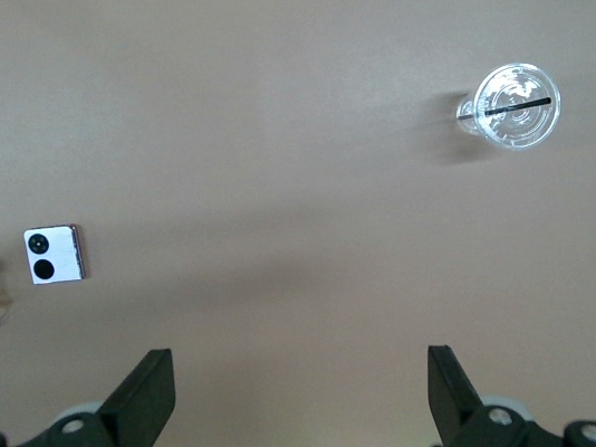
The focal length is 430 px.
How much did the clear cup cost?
The photo can't tell us what the cup cost.

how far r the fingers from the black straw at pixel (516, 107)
It's 41.9 centimetres.

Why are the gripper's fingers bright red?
The gripper's fingers are actually black, not bright red.

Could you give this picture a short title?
Gripper above a sparse tabletop

